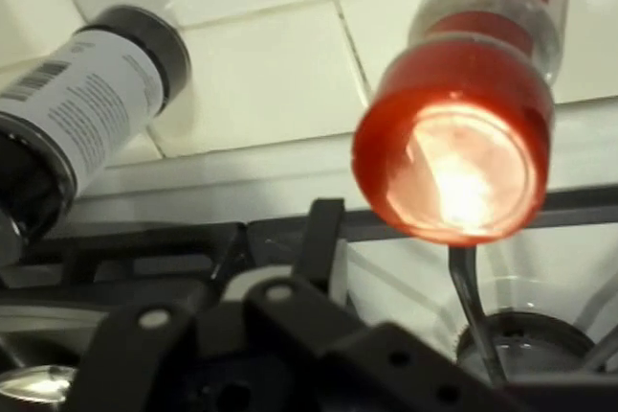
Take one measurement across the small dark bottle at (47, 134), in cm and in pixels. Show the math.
Actual span ≈ 4.2 cm
Opposite edges: (9, 85), (87, 186)
Span in the image = √((87 - 9)² + (186 - 85)²) = 128 px
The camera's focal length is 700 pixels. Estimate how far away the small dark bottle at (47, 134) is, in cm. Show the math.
Depth = focal length × actual span / span in the image = 700 × 4.2 / 128 = 23.0 cm
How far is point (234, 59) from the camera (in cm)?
29.3
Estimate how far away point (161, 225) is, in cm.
37.6
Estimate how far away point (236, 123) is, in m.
0.312
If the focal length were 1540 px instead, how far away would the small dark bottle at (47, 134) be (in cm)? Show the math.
Depth = focal length × actual span / span in the image = 1540 × 4.2 / 128 = 50.5 cm
